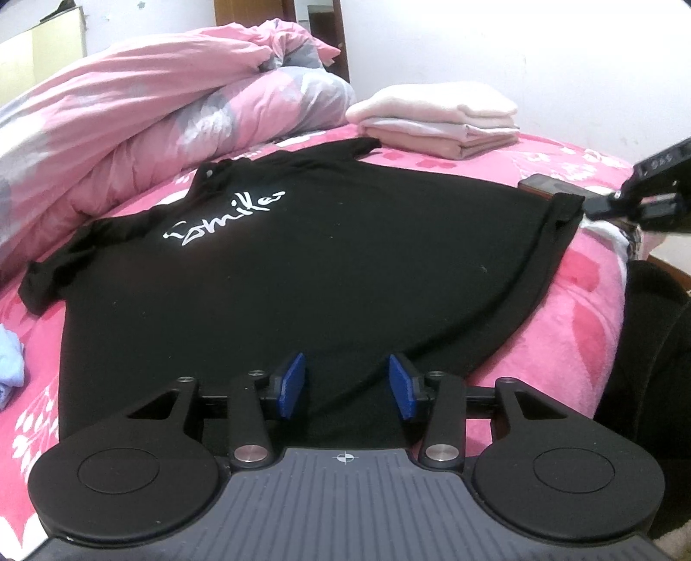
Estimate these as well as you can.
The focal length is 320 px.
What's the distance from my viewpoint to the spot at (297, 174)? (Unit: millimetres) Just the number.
454
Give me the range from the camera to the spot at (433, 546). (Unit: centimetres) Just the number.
3.8
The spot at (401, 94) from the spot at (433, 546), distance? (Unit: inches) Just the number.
23.5
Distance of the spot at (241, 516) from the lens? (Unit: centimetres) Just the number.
4.4
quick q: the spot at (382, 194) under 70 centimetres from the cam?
yes
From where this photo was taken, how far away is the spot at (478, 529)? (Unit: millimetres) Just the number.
40
